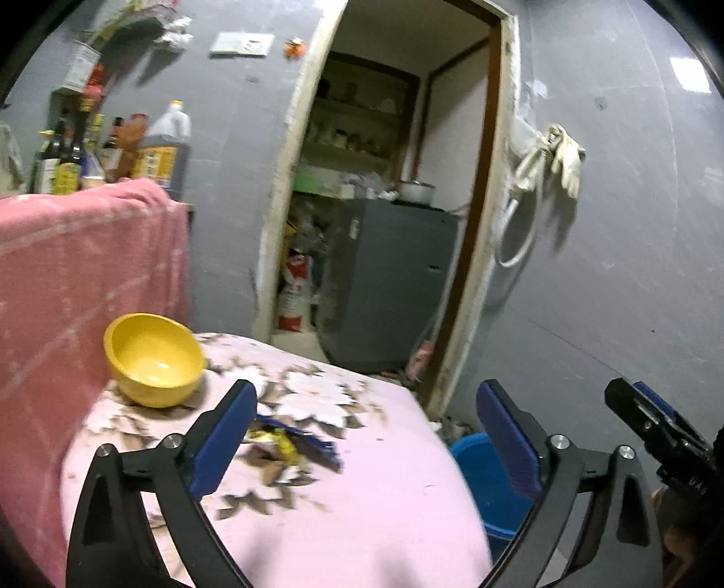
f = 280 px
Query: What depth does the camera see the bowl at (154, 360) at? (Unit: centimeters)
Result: approximately 30.8 centimeters
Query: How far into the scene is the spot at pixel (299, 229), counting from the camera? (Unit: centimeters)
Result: approximately 165.9 centimeters
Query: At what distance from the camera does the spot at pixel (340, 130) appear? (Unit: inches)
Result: approximately 69.8 inches
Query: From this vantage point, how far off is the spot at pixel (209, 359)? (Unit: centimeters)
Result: approximately 37.3 centimeters
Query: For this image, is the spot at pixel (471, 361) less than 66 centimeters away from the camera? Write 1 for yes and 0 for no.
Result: 0
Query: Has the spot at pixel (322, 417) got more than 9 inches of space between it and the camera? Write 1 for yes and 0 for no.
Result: 1
